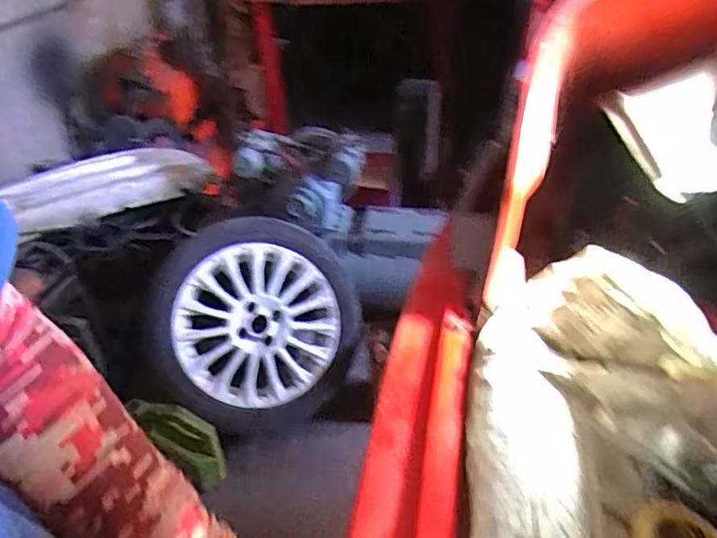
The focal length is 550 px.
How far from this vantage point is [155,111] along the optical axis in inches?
97.28

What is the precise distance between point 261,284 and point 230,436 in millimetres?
419

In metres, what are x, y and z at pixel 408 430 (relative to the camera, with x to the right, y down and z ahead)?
(0.051, 0.163, 0.555)

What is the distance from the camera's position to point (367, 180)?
247.7 cm

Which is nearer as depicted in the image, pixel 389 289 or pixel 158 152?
pixel 389 289

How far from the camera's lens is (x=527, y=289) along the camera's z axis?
0.642 m

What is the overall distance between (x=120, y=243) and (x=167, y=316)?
0.417 m

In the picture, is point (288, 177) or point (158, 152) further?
point (158, 152)

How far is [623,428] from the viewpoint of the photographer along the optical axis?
22.33 inches

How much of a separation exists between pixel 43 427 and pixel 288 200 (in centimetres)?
143.4

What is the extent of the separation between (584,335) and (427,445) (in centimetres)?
23.1

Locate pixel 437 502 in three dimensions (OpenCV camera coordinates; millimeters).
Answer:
(67, 200, 472)

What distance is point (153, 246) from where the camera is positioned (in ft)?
5.899

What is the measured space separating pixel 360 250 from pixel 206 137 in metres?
1.116

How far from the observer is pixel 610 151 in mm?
819

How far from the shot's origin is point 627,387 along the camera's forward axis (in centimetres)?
60.7

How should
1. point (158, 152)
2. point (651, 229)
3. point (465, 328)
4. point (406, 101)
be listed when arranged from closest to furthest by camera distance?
1. point (465, 328)
2. point (651, 229)
3. point (158, 152)
4. point (406, 101)

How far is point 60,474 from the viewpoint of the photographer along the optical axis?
12.39 inches

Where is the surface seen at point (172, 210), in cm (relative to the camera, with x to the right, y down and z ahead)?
(-63.5, -20.0, 188.2)

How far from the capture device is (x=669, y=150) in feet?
2.022

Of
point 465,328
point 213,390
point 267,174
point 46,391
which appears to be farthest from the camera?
point 267,174

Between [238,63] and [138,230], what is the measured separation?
1020 mm
